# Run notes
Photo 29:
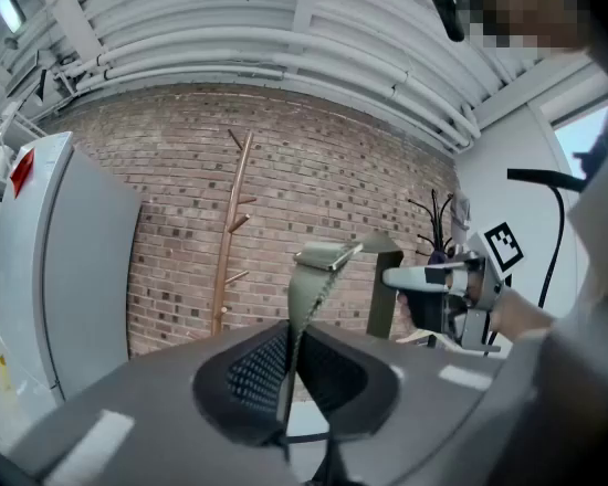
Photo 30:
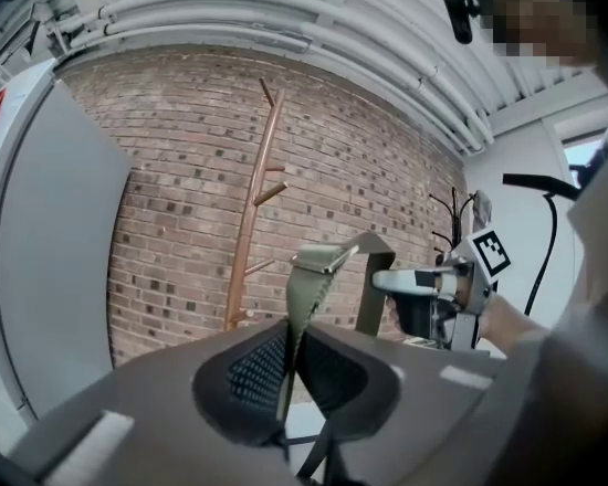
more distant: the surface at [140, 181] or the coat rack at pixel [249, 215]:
the surface at [140, 181]
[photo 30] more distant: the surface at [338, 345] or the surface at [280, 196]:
the surface at [280, 196]
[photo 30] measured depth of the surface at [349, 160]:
87.2 centimeters
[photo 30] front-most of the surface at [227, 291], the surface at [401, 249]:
the surface at [227, 291]
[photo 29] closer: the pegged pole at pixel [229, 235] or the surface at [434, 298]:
the surface at [434, 298]
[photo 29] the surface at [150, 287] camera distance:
68.1 centimeters
